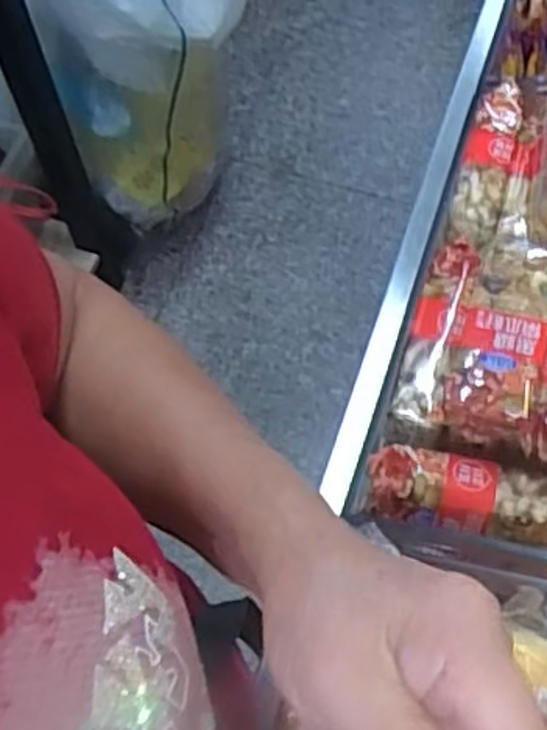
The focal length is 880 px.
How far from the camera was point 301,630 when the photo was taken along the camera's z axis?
258 millimetres

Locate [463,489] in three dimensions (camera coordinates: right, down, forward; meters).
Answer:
(0.090, 0.058, 0.406)

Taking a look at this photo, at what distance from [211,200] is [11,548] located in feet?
4.663

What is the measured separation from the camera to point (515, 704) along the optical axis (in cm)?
23.5

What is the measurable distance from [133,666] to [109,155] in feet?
3.851

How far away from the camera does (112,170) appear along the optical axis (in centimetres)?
136.9

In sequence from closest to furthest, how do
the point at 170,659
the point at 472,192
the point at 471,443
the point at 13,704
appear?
the point at 13,704 < the point at 170,659 < the point at 471,443 < the point at 472,192

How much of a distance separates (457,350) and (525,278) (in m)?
0.053

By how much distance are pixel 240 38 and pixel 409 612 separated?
1.721 metres

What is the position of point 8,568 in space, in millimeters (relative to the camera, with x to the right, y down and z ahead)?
(-69, 54, 240)

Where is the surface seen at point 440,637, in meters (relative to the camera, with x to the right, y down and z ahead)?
(0.047, 0.076, 0.241)

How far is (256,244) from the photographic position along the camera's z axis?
1.572 m

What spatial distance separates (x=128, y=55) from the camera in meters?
1.188

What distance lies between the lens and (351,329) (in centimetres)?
148.2

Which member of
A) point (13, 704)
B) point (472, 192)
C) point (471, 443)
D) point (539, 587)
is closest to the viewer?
point (13, 704)

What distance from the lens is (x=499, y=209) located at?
0.481m

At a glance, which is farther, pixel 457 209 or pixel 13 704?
pixel 457 209

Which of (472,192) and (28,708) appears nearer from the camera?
(28,708)

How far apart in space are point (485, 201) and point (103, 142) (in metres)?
0.937

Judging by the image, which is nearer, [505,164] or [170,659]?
[170,659]

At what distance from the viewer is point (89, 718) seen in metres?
0.245

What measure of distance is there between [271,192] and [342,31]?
48.7cm

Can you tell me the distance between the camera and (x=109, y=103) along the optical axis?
49.73 inches
